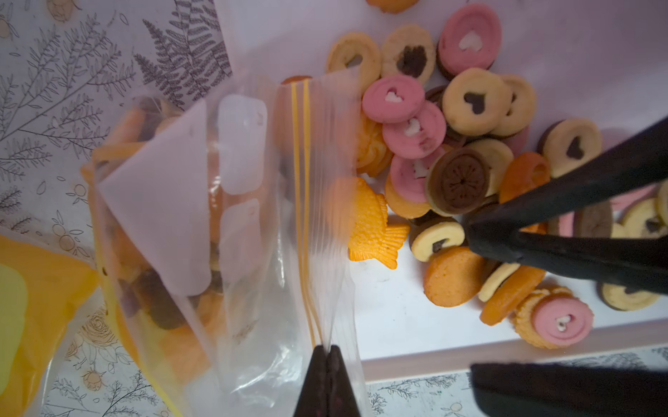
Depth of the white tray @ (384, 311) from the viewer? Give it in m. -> 0.165 m.
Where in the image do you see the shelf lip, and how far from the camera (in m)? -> Shelf lip not found.
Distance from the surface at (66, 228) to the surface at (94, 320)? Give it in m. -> 0.072 m.
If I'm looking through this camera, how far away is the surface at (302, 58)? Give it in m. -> 0.139 m.
